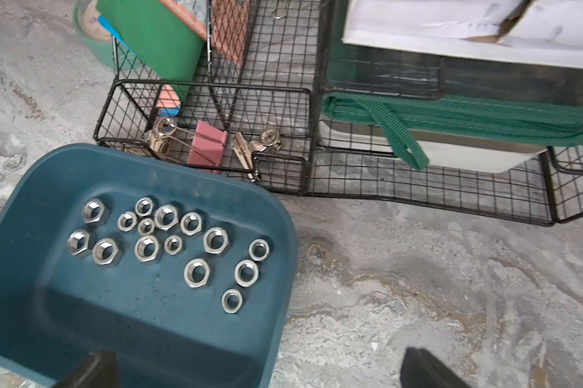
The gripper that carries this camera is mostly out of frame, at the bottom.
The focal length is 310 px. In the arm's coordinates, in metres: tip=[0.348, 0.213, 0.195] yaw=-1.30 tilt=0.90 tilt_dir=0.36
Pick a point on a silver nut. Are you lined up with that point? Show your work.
Silver nut: at (108, 254)
Spot straight below the gripper: (289, 352)
Offset right in the picture ≈ -0.174 m
Offset up in the picture ≈ 0.079 m
Picture right, in the arm's axes = (cos(yaw), sin(yaw)) = (cos(-1.30), sin(-1.30)) = (0.267, -0.964)
Picture up, in the arm's axes = (-sin(yaw), cos(yaw)) = (0.964, 0.267)
Move = offset right · picture right + offset up · picture up = -0.174 · (0.267, -0.964) + 0.079 · (0.964, 0.267) = (0.030, 0.189) m
New position = tip + move = (0.348, 0.213) + (0.030, 0.189) = (0.378, 0.402) m
Distance to move = √(0.030² + 0.189²) = 0.191 m
Lined up (within 0.02 m)? 0.191 ≥ 0.02, so no
